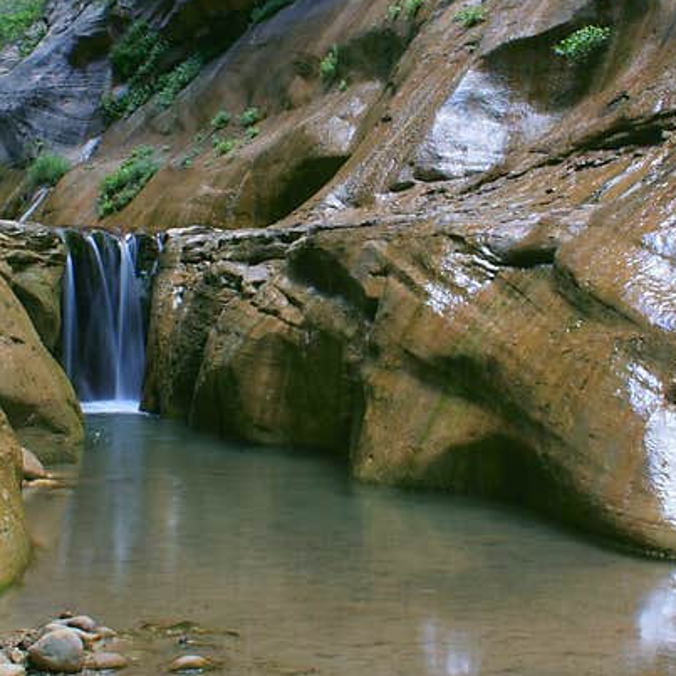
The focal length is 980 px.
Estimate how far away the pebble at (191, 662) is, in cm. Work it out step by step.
Edges: (169, 665), (213, 662)
Real span ≈ 15.2 cm
Apparent span = √((213 − 169)² + (665 − 662)²) = 44 px
Distance from the camera = focal length × real span ÷ apparent span = 980 × 15.2 ÷ 44 = 338.5 cm
